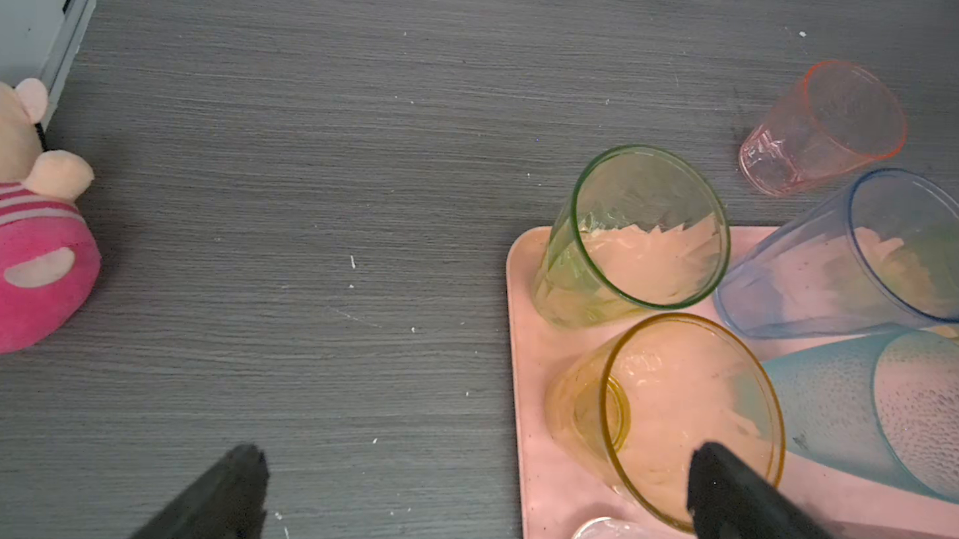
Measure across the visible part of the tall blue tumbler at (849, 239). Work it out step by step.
Physical size ≈ 8.0 cm
Edge pixels: (845, 188), (858, 333)
Apparent size = √((858 − 845)² + (333 − 188)²) = 146 px
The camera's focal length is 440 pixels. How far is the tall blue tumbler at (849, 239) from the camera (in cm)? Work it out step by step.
Depth = focal length × physical size ÷ apparent size = 440 × 8.0 ÷ 146 = 24.1 cm
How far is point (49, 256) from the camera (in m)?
0.256
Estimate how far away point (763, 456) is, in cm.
19.2
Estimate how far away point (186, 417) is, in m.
0.291
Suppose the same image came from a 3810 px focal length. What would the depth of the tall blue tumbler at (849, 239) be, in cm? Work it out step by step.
Depth = focal length × physical size ÷ apparent size = 3810 × 8.0 ÷ 146 = 208.8 cm
